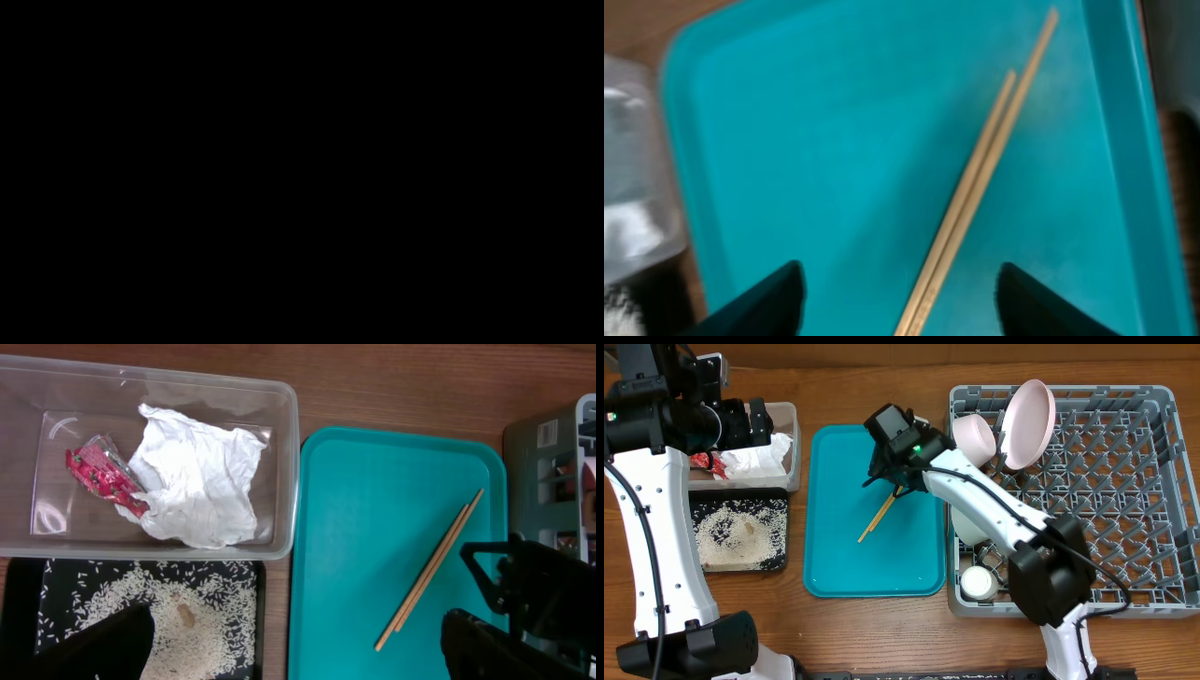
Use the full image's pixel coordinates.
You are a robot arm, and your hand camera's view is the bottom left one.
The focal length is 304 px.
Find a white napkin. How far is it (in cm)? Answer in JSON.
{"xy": [201, 484], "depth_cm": 37.6}
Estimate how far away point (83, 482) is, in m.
0.346
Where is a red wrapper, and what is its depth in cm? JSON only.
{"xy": [103, 479], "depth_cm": 34.3}
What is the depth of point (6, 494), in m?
0.336
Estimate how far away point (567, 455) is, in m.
0.369
